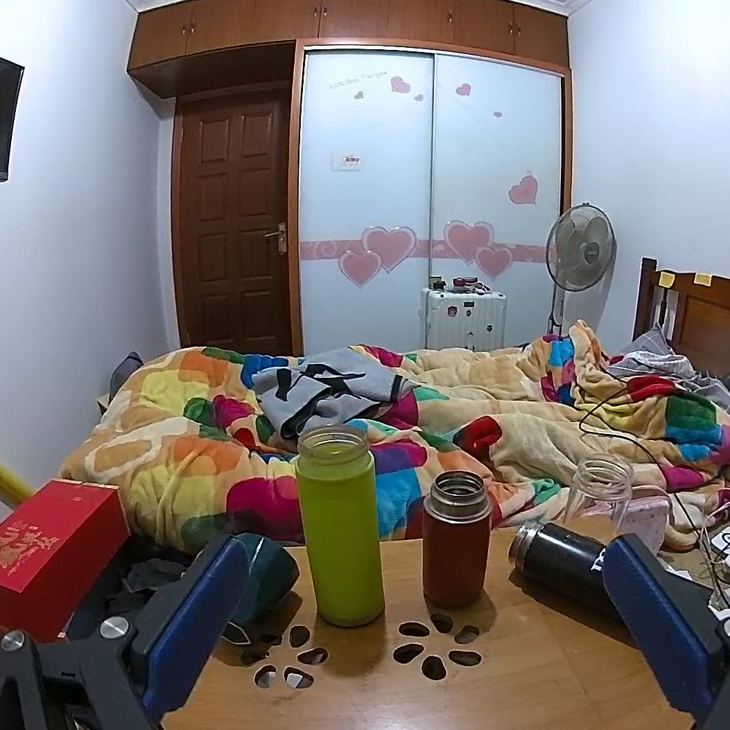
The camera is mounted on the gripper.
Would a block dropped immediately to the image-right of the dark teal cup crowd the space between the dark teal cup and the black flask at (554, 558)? yes
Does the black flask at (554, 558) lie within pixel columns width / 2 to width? yes
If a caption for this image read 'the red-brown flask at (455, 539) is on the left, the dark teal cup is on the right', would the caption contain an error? yes
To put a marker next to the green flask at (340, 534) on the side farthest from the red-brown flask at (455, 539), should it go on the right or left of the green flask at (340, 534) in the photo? left
